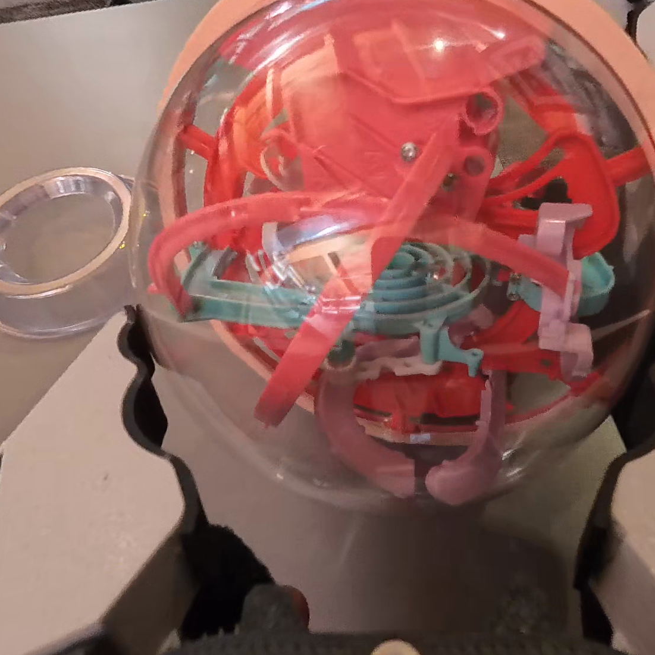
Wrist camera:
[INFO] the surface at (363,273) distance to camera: 9 cm.
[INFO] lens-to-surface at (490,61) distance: 9 cm.
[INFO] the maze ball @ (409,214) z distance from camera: 9 cm.
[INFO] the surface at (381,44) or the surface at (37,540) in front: The surface at (37,540).
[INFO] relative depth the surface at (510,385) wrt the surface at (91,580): 3 cm.
